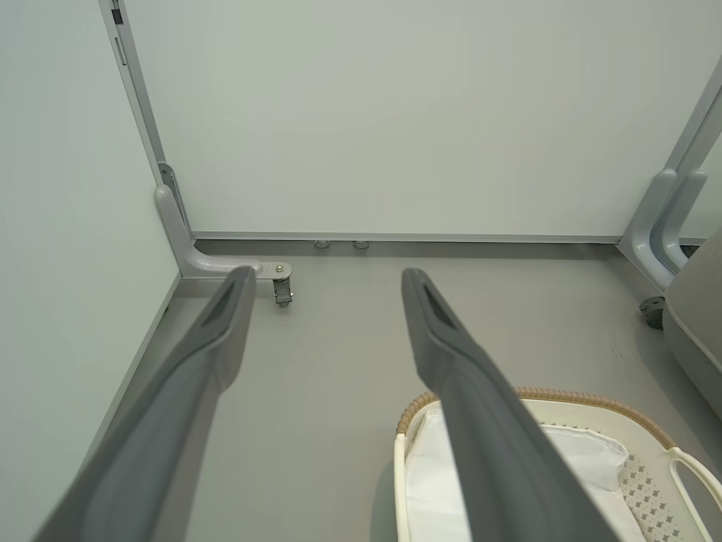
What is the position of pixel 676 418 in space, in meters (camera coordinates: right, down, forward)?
(0.484, 0.228, 0.605)

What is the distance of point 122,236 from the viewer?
0.468 m

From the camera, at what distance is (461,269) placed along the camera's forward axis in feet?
2.769

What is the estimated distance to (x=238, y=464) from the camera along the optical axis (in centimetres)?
50.0

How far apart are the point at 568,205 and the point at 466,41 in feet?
1.297

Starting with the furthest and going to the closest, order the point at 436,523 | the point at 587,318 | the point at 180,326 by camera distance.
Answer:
1. the point at 587,318
2. the point at 180,326
3. the point at 436,523

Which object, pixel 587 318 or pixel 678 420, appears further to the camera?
pixel 587 318

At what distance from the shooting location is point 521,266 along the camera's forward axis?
865 mm

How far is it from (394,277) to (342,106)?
0.364 m

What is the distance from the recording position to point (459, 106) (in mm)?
633

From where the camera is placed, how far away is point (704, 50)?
0.602m

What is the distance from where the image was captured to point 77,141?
1.208 feet

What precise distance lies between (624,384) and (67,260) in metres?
0.828

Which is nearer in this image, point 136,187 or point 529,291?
point 136,187

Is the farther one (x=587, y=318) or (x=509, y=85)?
(x=587, y=318)

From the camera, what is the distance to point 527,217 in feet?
2.603

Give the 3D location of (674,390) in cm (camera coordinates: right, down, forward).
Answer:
(51.2, 19.5, 64.5)

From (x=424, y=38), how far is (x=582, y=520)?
2.112ft

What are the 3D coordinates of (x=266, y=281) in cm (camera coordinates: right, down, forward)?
(-19.7, 2.2, 75.8)

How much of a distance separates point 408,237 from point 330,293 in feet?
0.680

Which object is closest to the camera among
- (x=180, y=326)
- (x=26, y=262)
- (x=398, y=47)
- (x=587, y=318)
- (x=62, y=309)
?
(x=26, y=262)

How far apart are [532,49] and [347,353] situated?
0.574 metres

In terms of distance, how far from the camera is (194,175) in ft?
2.207
